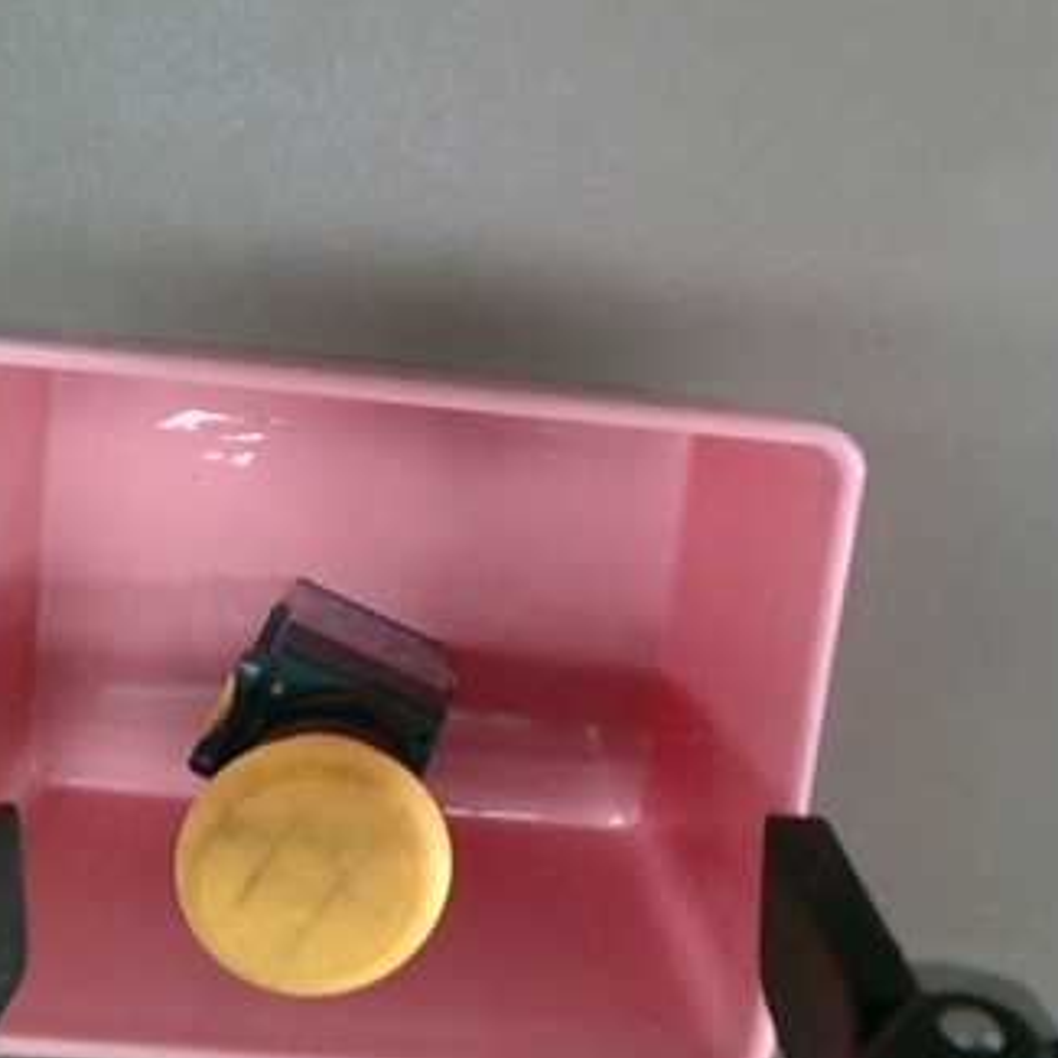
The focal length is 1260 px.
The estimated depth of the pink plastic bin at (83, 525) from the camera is 24.9 cm.
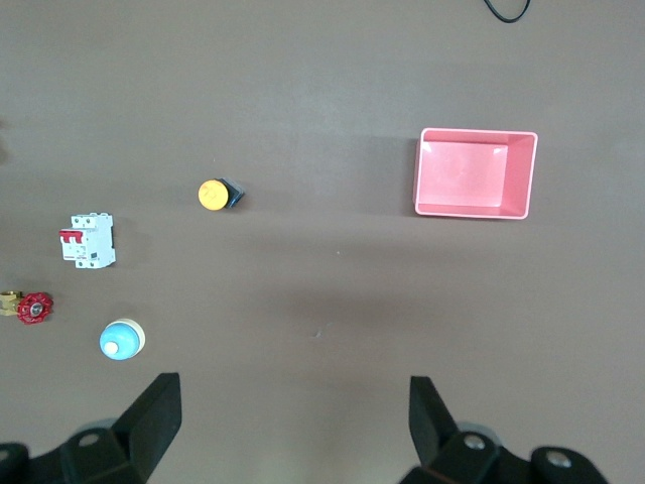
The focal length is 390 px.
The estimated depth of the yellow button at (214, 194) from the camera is 50.6 cm.
